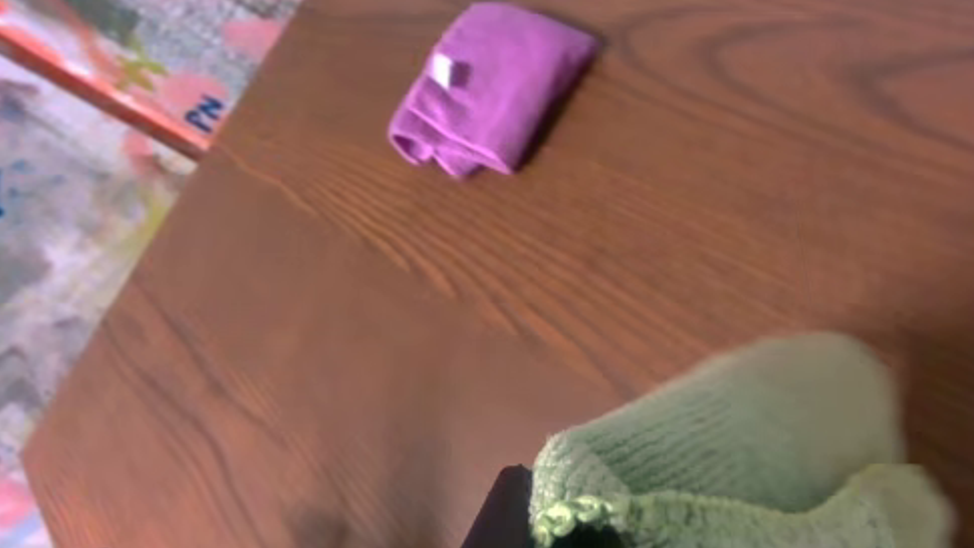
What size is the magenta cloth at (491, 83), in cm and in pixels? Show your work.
True span: about 14.5 cm
Opposite edges: (438, 163), (538, 15)
Apparent span = sqrt((538 - 438)^2 + (163 - 15)^2) = 179 px
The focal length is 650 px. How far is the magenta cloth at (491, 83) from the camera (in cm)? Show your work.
Distance from the camera = focal length * true span / apparent span = 650 * 14.5 / 179 = 52.7 cm
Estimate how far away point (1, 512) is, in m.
1.080
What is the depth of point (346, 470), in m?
0.507
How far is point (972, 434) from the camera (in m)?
0.306
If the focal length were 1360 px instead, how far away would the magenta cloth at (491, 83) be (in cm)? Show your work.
Distance from the camera = focal length * true span / apparent span = 1360 * 14.5 / 179 = 110.2 cm
